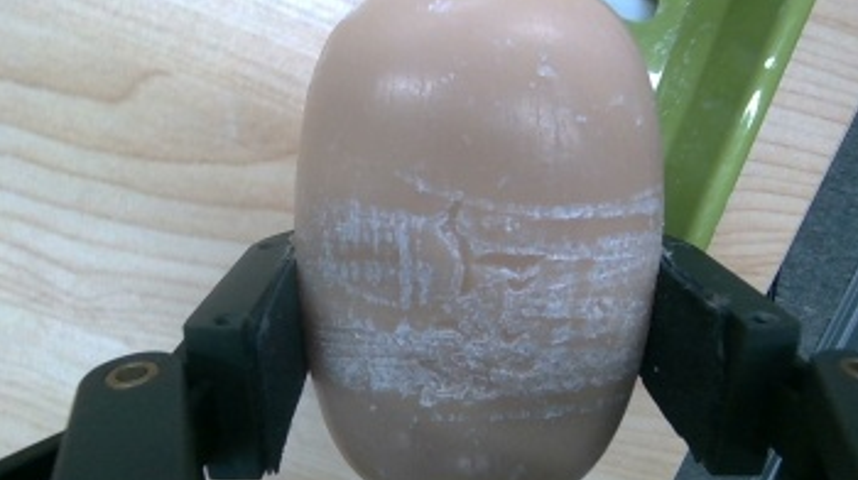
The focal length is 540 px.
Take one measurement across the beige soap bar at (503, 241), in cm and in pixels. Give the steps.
True size ≈ 5.4 cm
Opposite edges: (295, 241), (658, 241)
Size in the image = 658 - 295 = 363 px
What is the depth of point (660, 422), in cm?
18.1
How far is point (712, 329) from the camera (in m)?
0.071
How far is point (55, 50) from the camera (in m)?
0.149
